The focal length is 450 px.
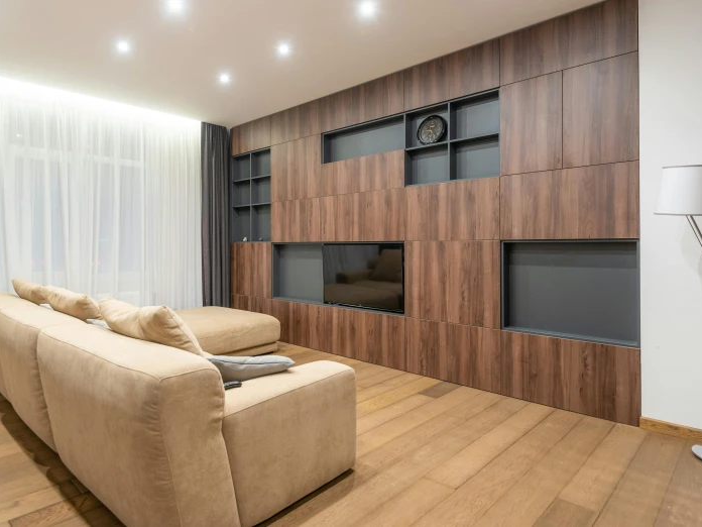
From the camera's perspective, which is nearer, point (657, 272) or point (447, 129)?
point (657, 272)

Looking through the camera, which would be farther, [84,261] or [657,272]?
[84,261]

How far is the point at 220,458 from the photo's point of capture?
5.23ft

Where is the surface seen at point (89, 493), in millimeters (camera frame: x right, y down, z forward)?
(-1202, 1055, 2076)

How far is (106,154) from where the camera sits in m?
5.01

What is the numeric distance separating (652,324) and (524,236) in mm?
960

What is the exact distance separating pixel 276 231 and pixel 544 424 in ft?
11.7

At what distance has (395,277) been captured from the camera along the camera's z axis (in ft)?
13.4

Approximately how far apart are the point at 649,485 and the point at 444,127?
286 cm

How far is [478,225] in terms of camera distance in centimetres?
344

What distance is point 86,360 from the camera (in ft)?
5.68

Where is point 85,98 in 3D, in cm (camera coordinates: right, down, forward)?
(-285, -177, 485)

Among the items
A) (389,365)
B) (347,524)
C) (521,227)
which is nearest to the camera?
(347,524)

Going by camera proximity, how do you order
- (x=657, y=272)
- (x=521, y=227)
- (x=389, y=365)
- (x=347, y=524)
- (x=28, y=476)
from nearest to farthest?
(x=347, y=524), (x=28, y=476), (x=657, y=272), (x=521, y=227), (x=389, y=365)

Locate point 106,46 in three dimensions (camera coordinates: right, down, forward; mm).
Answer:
(-1934, -1713, 3573)

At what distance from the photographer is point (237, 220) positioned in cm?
618

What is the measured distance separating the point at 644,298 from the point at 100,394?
2.93m

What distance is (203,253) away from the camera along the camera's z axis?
18.9ft

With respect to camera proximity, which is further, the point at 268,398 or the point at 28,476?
the point at 28,476

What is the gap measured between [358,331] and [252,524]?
107 inches

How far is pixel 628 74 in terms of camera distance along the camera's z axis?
275cm

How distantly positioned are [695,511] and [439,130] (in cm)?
302

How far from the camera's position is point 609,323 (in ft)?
9.80
